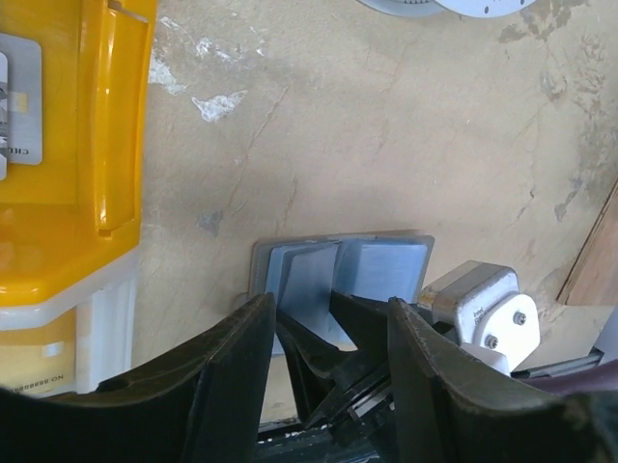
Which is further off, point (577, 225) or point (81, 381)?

Point (577, 225).

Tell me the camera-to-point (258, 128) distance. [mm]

Approximately 256 mm.

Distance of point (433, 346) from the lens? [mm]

Approximately 93 mm.

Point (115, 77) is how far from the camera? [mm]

Approximately 173 mm.

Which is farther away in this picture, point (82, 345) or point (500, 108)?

Point (500, 108).

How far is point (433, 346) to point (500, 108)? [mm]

Approximately 324 mm.

